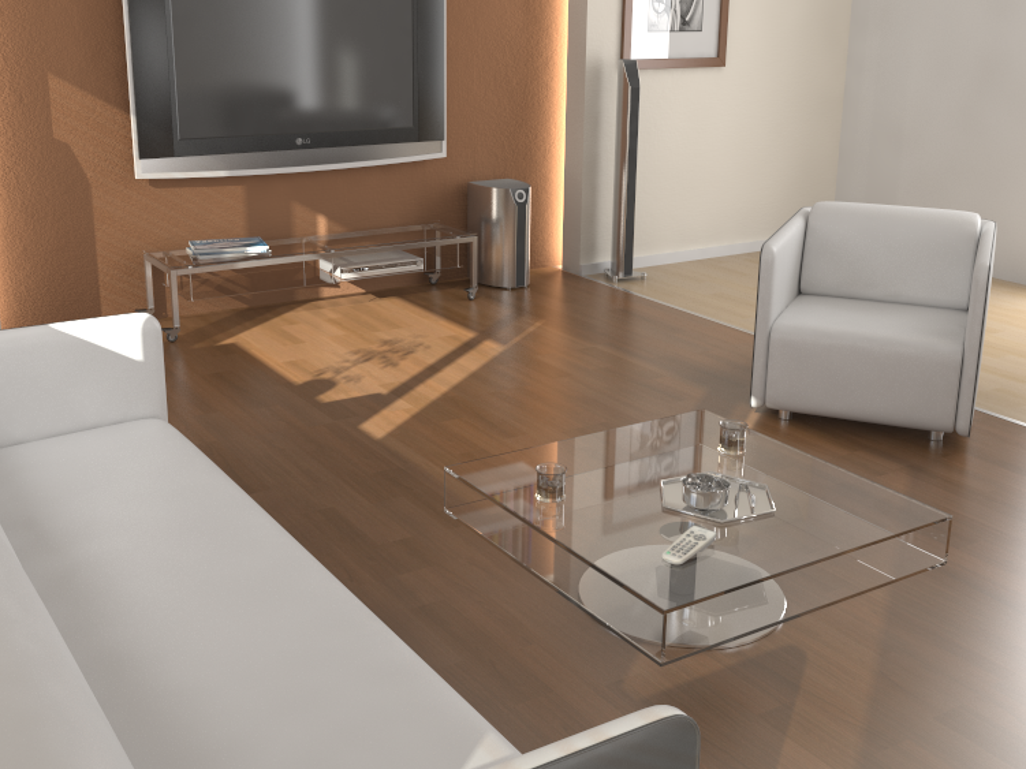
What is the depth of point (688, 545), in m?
2.704
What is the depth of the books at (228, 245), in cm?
554.7
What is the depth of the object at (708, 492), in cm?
294.8
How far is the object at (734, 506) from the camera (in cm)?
300.7
